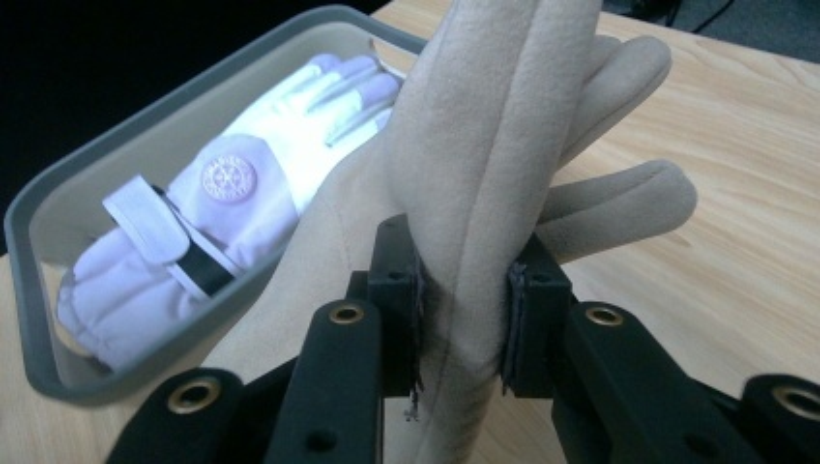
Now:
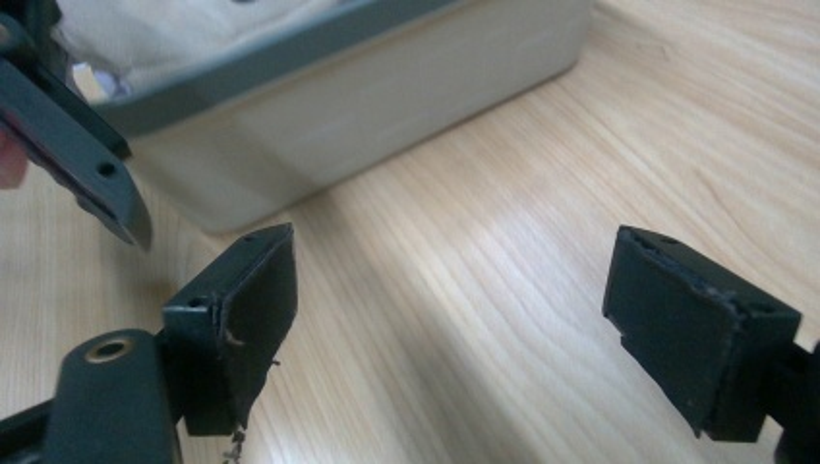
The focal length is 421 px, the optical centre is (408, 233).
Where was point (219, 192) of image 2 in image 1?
hidden
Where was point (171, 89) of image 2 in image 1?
[149, 358]
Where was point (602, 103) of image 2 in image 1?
hidden
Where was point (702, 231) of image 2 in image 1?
hidden
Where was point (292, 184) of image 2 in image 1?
hidden
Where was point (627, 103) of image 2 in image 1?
hidden
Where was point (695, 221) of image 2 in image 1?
hidden
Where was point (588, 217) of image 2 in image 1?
hidden
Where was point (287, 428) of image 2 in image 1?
out of view
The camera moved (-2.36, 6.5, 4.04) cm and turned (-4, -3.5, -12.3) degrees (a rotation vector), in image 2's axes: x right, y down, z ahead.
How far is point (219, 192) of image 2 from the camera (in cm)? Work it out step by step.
In image 1: hidden, so can't triangulate
Estimated depth ~ 18.5 cm
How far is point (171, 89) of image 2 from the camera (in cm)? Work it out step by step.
In image 1: (149, 358)
Lens distortion: small
Corrected for the turn = (149, 358) rotated by (4, 3.5, 12.3) degrees = (170, 271)
Parallax in y = 271 - 89 = 182 px
Pixels from centre = 271 - 233 = 38 px
Depth = (focal length * move down - pixels from centre * move ahead) / parallax = (421 * 6.5 - 38 * 4.04) / 182 = (2736.5 - 153.52) / 182 = 2582.98 / 182 = 14.2 cm
